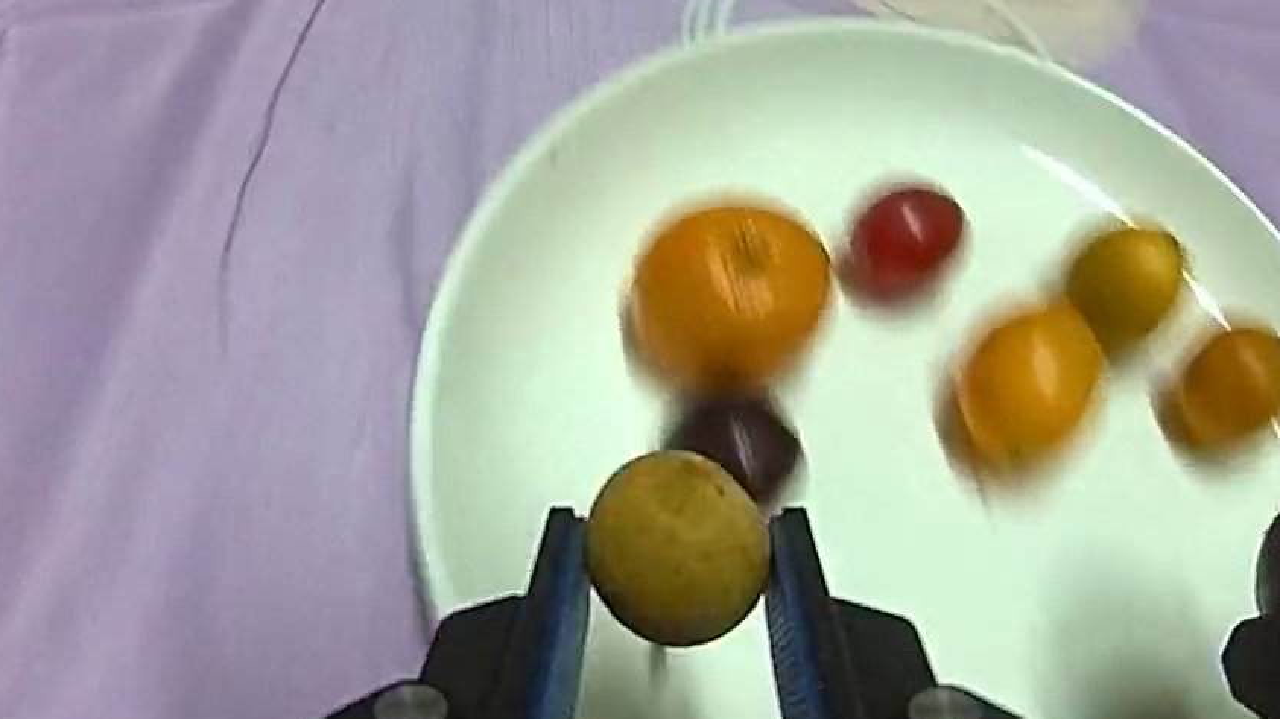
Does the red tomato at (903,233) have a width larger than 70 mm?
No
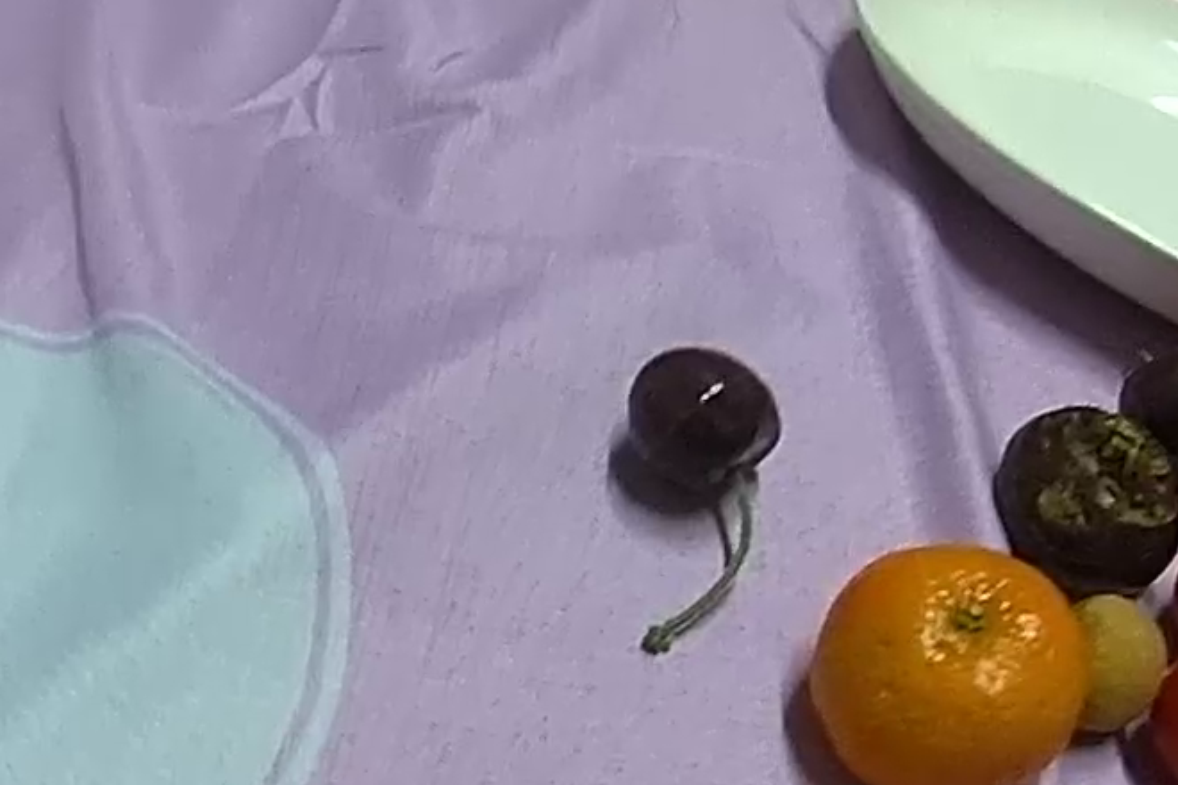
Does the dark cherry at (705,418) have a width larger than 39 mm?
No
